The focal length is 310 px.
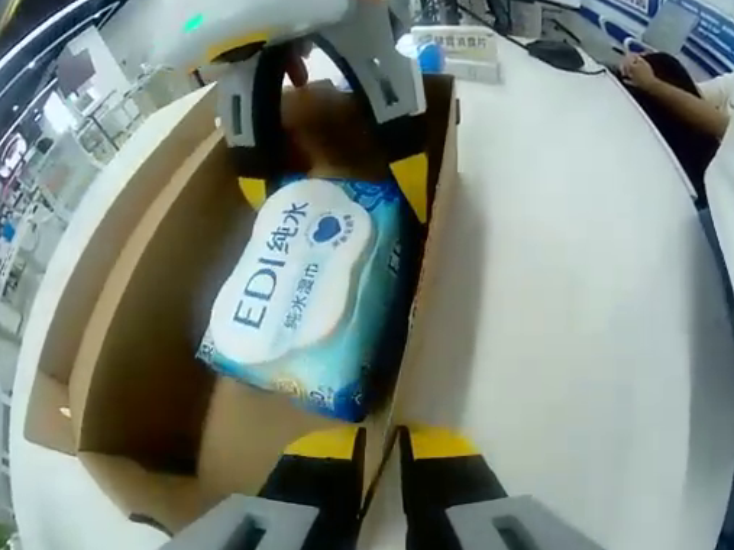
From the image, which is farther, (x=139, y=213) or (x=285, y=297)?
(x=139, y=213)

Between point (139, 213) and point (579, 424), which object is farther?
point (139, 213)

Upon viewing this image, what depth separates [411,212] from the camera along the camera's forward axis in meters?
0.18

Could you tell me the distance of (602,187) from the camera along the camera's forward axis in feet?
0.67

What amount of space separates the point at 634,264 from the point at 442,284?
0.511 feet

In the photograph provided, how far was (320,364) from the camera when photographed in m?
0.13

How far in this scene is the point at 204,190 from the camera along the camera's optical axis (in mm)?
182

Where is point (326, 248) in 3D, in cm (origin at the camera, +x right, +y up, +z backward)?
(-2.0, 1.3, -14.9)

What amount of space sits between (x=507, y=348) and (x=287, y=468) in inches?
5.55

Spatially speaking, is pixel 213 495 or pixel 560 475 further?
pixel 213 495

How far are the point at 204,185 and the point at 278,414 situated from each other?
0.16 m

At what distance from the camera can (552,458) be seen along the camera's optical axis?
12.4 cm

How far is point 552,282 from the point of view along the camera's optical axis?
0.577ft

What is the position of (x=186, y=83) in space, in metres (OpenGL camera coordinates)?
(-2.082, 2.227, -2.538)

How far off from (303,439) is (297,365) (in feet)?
0.14

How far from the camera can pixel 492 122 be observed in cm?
26.9

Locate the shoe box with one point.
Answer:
(113,361)

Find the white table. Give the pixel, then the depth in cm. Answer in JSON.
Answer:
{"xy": [562, 274], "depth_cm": 17.7}

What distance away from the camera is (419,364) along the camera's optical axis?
172mm
